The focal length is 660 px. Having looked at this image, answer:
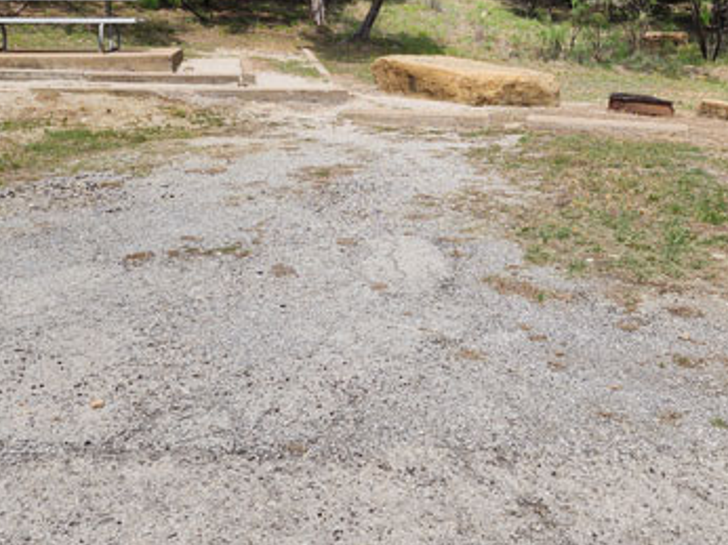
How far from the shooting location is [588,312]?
12.9 ft

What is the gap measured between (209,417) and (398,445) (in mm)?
830

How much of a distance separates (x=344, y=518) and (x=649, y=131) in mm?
8188

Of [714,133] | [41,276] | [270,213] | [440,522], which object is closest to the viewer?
[440,522]

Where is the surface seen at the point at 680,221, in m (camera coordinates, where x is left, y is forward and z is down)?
(-2.77, 5.43, -0.43)

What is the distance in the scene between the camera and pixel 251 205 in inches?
237

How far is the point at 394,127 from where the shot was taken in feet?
31.4

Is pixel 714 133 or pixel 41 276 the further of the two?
pixel 714 133

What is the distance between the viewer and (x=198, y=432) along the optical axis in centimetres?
297

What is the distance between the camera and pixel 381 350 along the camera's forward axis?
3.57 m

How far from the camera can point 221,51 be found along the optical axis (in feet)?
55.4

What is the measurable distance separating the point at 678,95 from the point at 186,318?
14.0 metres

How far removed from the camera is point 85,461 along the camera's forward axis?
112 inches

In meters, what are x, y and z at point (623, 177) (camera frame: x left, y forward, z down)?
(-2.74, 6.60, -0.99)

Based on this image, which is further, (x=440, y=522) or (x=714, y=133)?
(x=714, y=133)

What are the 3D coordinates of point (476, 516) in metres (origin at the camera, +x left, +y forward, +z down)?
(-0.41, 2.42, 0.85)

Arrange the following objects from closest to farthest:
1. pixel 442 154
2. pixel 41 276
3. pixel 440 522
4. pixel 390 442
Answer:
pixel 440 522 → pixel 390 442 → pixel 41 276 → pixel 442 154

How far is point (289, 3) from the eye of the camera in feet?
82.5

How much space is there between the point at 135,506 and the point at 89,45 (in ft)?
50.4

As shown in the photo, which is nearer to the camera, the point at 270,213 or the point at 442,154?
the point at 270,213

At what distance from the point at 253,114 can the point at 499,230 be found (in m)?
5.83

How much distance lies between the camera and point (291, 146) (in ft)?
26.9

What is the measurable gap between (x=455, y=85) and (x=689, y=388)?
8492mm
